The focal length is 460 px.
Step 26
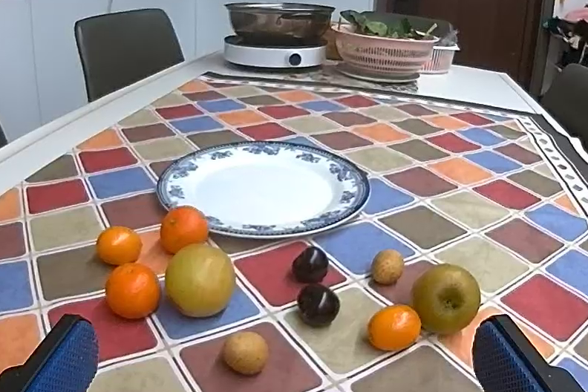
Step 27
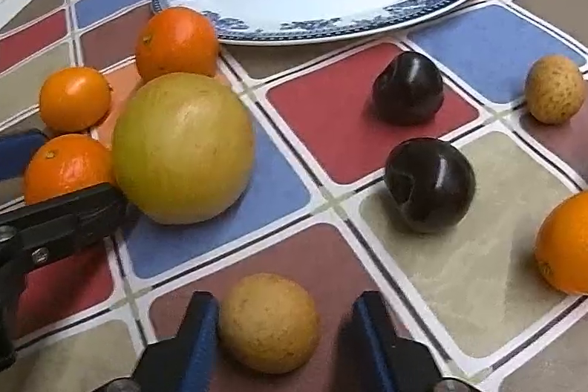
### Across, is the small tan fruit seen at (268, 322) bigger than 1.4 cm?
yes

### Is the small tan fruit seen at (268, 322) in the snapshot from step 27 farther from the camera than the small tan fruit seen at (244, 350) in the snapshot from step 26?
no

